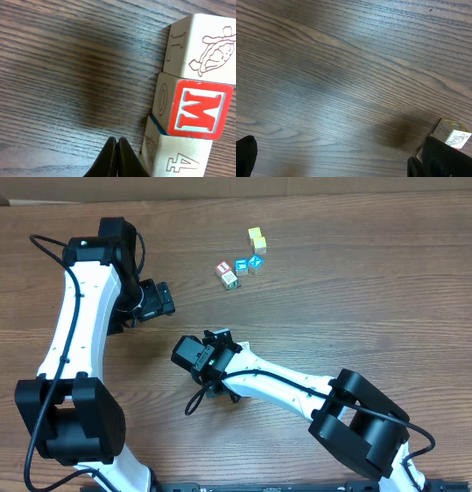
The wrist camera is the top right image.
How far is it, along the gripper's heading, from the fingertips to the pale block seen at (453, 134)? (in millimetres) Tell me briefly. Approx. 105 millimetres.
By how much, and which way, is the pale block seen at (453, 134) off to the side of the gripper? (in millimetres) Tell me briefly. Best guess: 167 millimetres to the right.
